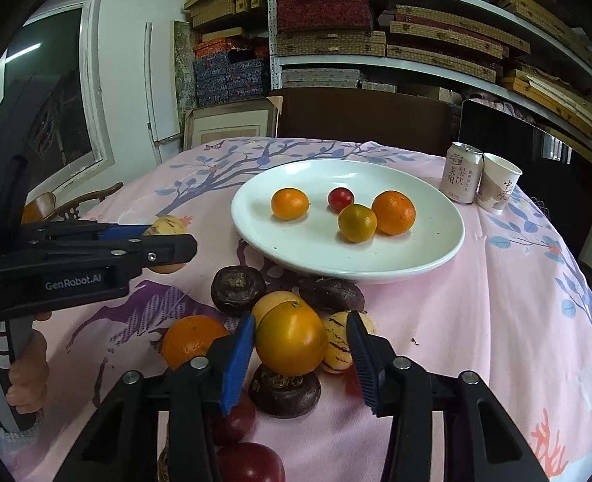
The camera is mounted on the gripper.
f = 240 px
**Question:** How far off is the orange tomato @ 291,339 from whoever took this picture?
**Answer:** 107 millimeters.

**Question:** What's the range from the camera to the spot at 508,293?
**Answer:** 164 millimeters.

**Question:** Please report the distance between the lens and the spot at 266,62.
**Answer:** 1071 millimeters.

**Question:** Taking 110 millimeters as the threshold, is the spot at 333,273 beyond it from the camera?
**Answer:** Yes.

